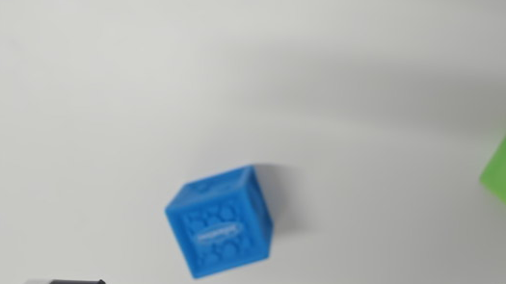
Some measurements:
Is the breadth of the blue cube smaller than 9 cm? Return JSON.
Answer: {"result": true}
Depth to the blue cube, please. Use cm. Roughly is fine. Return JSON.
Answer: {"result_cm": 32}
